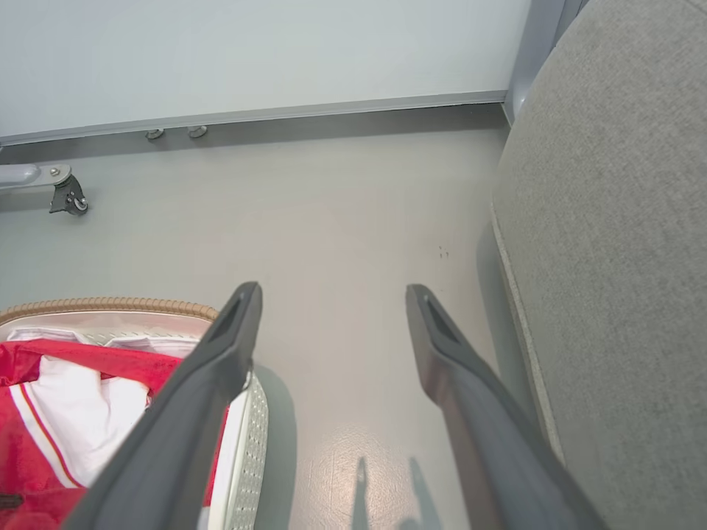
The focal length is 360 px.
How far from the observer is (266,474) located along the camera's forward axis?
0.359m

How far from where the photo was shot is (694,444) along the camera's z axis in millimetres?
152

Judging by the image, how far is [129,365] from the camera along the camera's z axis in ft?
1.121

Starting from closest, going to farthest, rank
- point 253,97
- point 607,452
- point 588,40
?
point 607,452 < point 588,40 < point 253,97

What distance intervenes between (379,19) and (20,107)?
0.622 metres

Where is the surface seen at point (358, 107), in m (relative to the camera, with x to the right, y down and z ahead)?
(0.007, -0.255, 0.588)

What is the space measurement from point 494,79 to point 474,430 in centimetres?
60.8

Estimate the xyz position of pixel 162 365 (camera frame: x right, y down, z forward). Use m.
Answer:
(-0.190, 0.100, 0.343)

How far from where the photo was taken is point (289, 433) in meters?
0.381

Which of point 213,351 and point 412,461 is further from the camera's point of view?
point 412,461

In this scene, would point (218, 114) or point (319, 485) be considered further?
point (218, 114)

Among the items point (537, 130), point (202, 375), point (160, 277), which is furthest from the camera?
point (160, 277)

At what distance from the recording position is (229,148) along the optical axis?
2.171ft

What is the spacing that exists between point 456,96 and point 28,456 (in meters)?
0.682

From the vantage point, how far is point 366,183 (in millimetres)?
582

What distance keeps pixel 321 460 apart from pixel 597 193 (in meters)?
0.330

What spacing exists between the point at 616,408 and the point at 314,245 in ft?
1.275

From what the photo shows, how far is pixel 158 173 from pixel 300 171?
269mm

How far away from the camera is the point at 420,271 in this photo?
1.592 ft

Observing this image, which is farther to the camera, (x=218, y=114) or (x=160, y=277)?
(x=218, y=114)

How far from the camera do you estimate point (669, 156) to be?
17.7 cm

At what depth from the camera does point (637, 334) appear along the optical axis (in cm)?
18.4

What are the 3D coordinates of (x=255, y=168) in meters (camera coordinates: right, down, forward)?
(-0.172, -0.169, 0.622)
